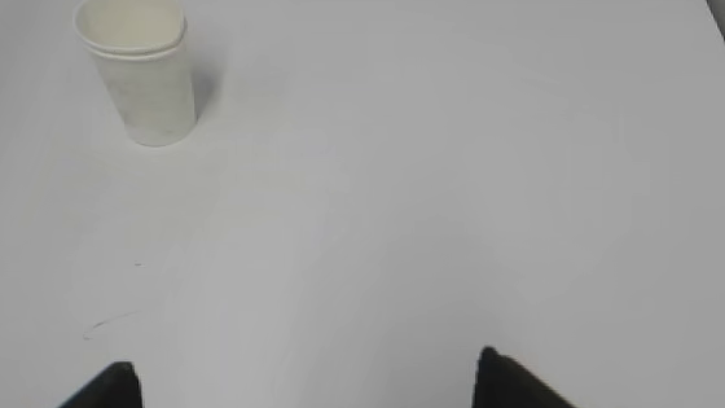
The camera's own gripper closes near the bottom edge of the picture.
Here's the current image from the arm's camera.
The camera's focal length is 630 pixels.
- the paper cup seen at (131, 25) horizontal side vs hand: left
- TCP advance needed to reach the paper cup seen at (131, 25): 0.378 m
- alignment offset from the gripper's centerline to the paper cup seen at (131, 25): left: 0.115 m; up: 0.042 m
